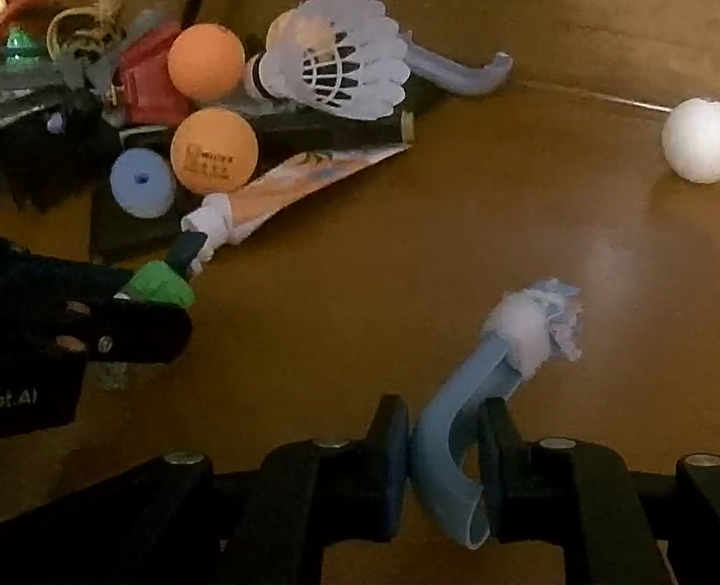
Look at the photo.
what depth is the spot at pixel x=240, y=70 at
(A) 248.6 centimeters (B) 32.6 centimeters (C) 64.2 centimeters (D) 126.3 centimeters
B
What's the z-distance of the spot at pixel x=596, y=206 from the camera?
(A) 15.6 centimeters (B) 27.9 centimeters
B
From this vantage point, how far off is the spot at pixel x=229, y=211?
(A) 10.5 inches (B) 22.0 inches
A
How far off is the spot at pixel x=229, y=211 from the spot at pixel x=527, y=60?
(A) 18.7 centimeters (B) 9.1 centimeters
A
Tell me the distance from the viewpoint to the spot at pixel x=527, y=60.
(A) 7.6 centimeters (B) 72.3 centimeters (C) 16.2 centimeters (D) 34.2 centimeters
D
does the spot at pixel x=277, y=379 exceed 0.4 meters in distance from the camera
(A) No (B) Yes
A
